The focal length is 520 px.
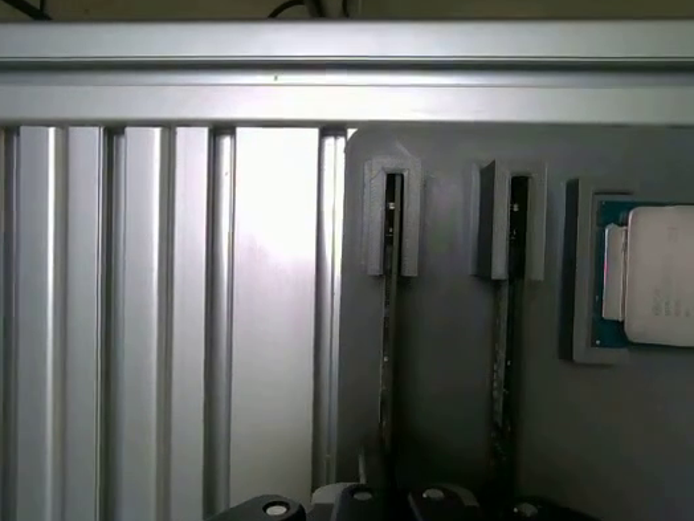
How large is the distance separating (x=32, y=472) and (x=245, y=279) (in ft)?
0.354

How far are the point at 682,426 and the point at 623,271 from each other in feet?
0.191

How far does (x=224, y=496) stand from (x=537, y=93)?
180 mm

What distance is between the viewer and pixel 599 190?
0.163m

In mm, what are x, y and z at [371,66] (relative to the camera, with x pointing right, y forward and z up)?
(9, 184, 69)

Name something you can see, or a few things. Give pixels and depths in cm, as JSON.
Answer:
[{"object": "crosswise rail", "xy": [322, 69], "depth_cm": 18.5}]

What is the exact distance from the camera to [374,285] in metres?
0.177

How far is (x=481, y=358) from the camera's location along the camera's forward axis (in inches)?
6.85

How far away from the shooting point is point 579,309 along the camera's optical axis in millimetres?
164

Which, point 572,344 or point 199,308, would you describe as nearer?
point 572,344

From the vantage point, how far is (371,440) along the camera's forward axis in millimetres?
175

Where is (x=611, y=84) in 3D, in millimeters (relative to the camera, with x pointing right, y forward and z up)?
(92, 180, 61)

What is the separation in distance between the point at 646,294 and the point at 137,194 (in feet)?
0.567

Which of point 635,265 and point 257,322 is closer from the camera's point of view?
point 635,265

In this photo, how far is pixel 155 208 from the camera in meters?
0.186

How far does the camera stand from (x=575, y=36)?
178 mm

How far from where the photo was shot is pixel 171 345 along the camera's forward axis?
0.188 m
